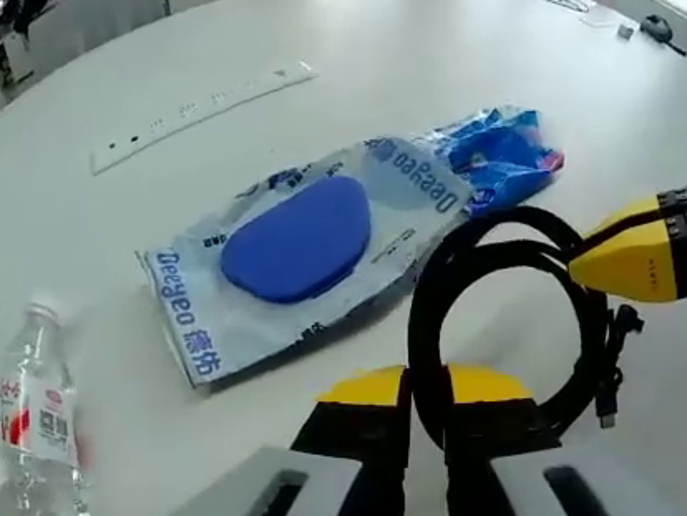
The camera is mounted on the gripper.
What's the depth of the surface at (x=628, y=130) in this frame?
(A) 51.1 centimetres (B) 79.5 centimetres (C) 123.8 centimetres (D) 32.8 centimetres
(D)
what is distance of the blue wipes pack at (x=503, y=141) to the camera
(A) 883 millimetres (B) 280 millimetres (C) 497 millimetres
(B)
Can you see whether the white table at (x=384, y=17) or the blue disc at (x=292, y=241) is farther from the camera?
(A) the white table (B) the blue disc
(A)
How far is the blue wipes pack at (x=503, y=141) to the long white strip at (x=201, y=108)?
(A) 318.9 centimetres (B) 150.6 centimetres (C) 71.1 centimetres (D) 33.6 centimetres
(D)
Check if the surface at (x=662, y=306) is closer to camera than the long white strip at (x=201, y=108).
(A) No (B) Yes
(B)
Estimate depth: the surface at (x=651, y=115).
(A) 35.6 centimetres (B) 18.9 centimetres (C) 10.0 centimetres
(A)
